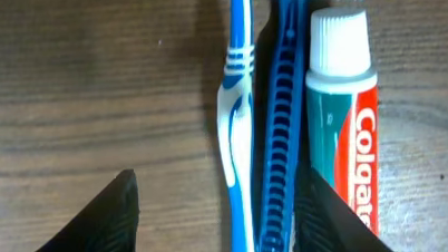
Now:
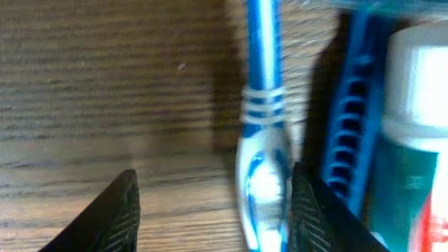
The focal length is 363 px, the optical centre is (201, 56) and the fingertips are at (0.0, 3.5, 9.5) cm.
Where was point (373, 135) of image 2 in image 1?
[300, 88]
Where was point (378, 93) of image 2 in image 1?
[301, 57]
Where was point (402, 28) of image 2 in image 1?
[316, 9]
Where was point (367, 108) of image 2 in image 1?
[294, 70]
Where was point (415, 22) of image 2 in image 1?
[320, 4]
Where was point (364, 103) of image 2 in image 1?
[293, 66]
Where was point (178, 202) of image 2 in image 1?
[162, 152]
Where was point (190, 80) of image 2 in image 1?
[167, 53]
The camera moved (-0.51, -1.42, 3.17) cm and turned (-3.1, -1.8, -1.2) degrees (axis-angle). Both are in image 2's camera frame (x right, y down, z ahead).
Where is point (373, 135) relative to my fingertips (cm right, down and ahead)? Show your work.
Same point in image 1: (300, 88)
Lens distortion: small
With the camera's turn undone = (300, 88) rotated by (3.1, 1.8, 1.2) degrees = (312, 71)
Parallax in y = 71 - 135 = -64 px
Pixels from centre = 71 - 56 = 15 px
Depth = (focal length * move down - pixels from centre * move ahead) / parallax = (363 * (-1.42) - 15 * 3.17) / (-64) = (-515.46 - 47.55) / (-64) = -563.01 / (-64) = 8.8 cm
Right of the camera = (x - centre x) * depth / focal length = (373 - 201) * 8.8 / 363 = 4.2 cm
Down from the camera = (y - centre y) * depth / focal length = (135 - 56) * 8.8 / 363 = 1.9 cm
Offset = (right, down, depth) - fingertips = (4.2, 1.9, 8.8) - (0.0, 3.5, 9.5) = (4.2, -1.6, -0.7) cm
Between the fingers? maybe
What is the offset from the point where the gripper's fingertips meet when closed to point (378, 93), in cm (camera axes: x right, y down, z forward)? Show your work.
Same point in image 1: (301, 57)
Lens distortion: small
With the camera's turn undone = (301, 57) rotated by (3.1, 1.8, 1.2) degrees = (314, 39)
Parallax in x = 314 - 378 = -64 px
Pixels from centre = 314 - 201 = 113 px
Depth = (focal length * move right - pixels from centre * move ahead) / parallax = (363 * (-0.51) - 113 * 3.17) / (-64) = (-185.13 - 358.21) / (-64) = -543.34 / (-64) = 8.5 cm
Right of the camera = (x - centre x) * depth / focal length = (378 - 201) * 8.5 / 363 = 4.1 cm
Down from the camera = (y - centre y) * depth / focal length = (93 - 56) * 8.5 / 363 = 0.9 cm
Offset = (right, down, depth) - fingertips = (4.1, 0.9, 8.5) - (0.0, 3.5, 9.5) = (4.1, -2.6, -1.0) cm
Between the fingers? no
